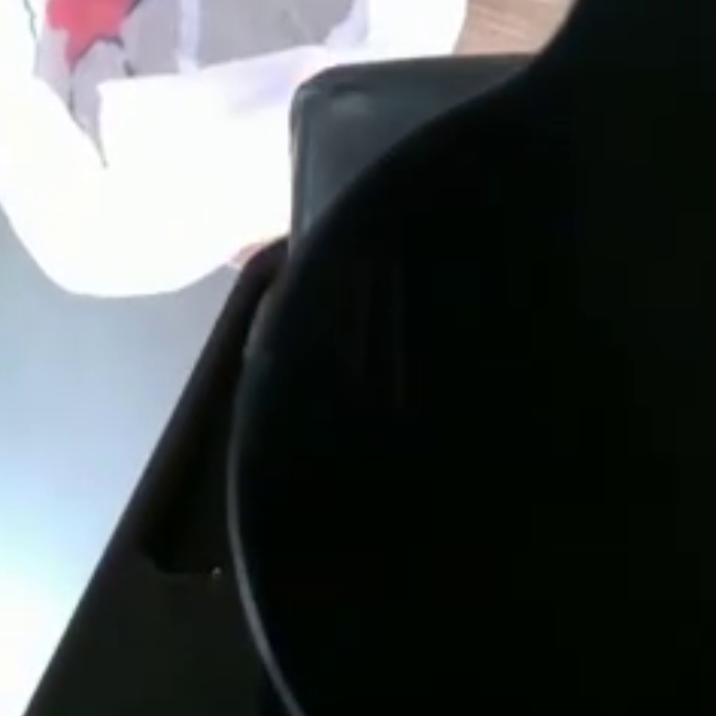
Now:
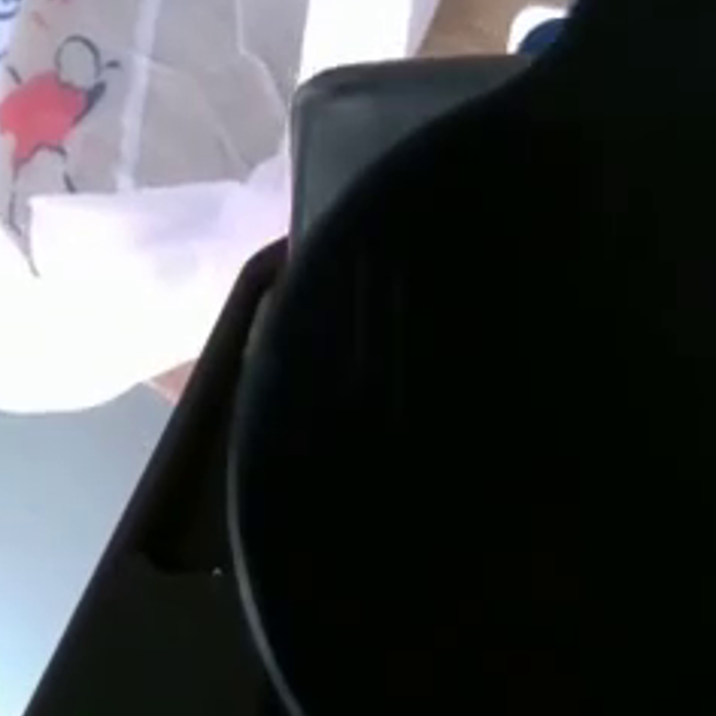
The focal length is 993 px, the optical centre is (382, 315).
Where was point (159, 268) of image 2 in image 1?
[230, 142]
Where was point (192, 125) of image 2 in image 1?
[253, 1]
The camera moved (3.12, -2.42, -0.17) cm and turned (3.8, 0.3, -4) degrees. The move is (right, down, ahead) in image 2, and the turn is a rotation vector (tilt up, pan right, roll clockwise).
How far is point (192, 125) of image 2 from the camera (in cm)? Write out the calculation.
Match in image 1: (253, 1)
Lens distortion: small
With the camera's turn undone = (253, 1) rotated by (-3.8, -0.3, 4) degrees = (270, 64)
Parallax in x = 270 − 192 = 78 px
Pixels from centre = 270 − 382 = -112 px
Depth = (focal length × move right − pixels from centre × move ahead) / parallax = (993 × 3.12 − (-112) × (-0.17)) / 78 = (3098.16 − 19.04) / 78 = 3079.12 / 78 = 39.5 cm
